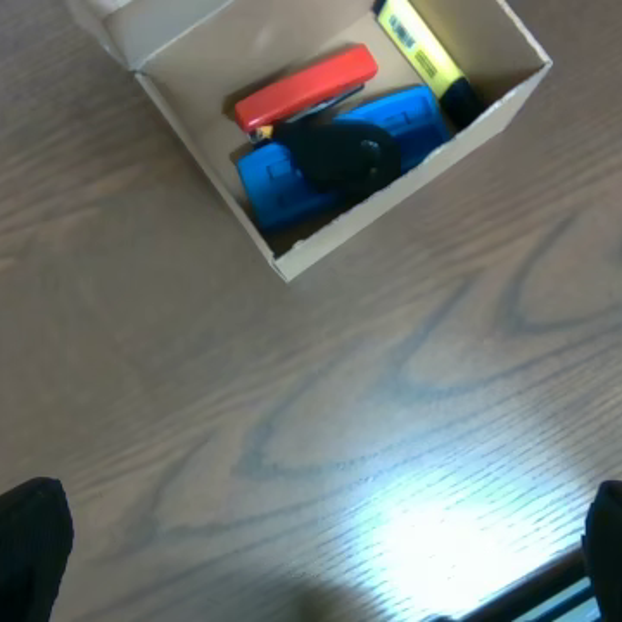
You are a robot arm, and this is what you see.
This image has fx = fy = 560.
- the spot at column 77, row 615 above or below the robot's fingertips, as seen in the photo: below
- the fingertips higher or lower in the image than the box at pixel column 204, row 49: lower
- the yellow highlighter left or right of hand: right
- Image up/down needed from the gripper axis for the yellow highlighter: up
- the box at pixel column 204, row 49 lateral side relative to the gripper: left
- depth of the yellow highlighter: 38 centimeters
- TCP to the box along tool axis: 31 centimeters
